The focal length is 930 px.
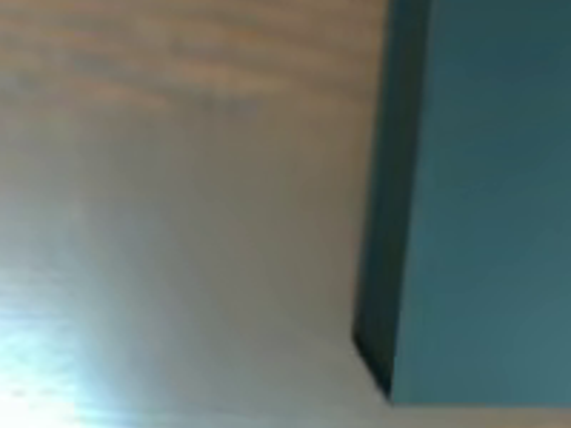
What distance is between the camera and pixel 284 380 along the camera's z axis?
0.416 meters

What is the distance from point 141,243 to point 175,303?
0.029 m

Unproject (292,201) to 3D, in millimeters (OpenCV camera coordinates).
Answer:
(5, -6, 404)

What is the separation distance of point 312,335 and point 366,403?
1.62 inches

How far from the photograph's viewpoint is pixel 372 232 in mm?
397

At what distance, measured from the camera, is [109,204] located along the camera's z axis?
39.8 centimetres

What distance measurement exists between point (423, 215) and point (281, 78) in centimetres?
10.3

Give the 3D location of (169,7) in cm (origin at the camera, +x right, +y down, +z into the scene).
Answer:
(-4.5, -8.4, 38.7)

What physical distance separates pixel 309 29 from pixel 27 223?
5.47 inches

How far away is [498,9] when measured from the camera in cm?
31.6

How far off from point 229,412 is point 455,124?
6.78 inches

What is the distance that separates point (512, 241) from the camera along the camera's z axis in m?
0.329

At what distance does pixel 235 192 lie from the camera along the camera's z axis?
0.401 meters

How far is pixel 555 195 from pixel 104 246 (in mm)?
186

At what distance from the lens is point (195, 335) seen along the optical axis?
410 mm

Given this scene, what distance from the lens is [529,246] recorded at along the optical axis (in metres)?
0.330

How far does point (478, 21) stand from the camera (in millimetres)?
316

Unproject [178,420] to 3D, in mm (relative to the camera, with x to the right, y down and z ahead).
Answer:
(-44, 89, 415)
